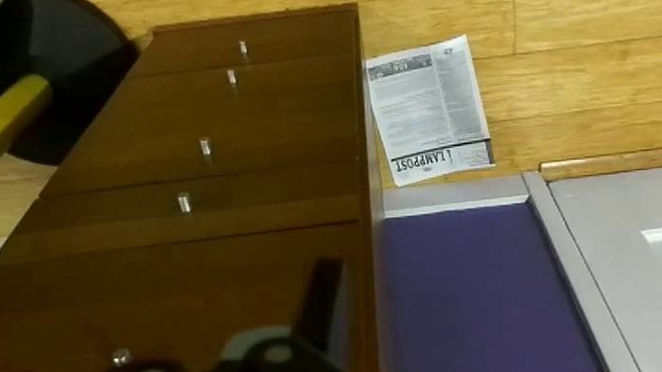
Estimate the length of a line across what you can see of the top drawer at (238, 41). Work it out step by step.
True size: about 35.5 cm
Edges: (142, 52), (357, 29)
Size in pixels = sqrt((357 - 142)^2 + (52 - 29)^2) = 216 px
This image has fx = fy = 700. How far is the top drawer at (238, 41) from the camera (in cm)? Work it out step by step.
Distance from the camera = focal length * true size / size in pixels = 700 * 35.5 / 216 = 115.0 cm
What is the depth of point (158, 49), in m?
1.17
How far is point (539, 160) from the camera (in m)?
1.49
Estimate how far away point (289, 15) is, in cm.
126.5
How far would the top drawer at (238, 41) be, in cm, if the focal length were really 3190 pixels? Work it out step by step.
Distance from the camera = focal length * true size / size in pixels = 3190 * 35.5 / 216 = 524.3 cm
